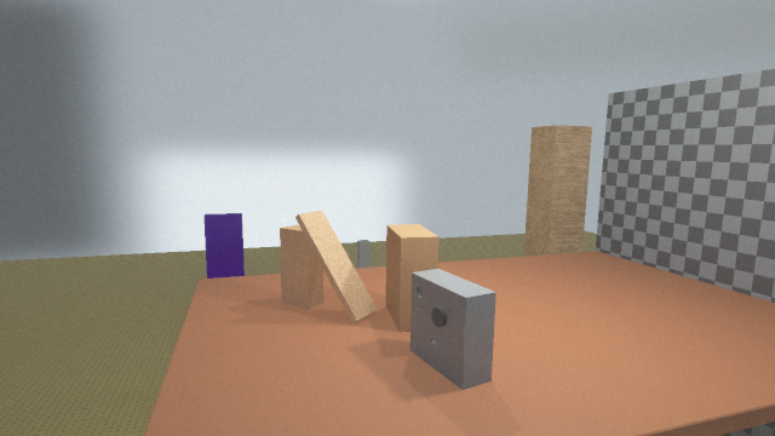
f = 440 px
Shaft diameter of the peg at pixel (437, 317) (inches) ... 1.2
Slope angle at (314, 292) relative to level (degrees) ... 90
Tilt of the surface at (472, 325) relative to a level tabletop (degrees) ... 90
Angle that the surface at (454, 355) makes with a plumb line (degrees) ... 0
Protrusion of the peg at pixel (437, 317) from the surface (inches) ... 0.3
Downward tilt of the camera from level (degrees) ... 9
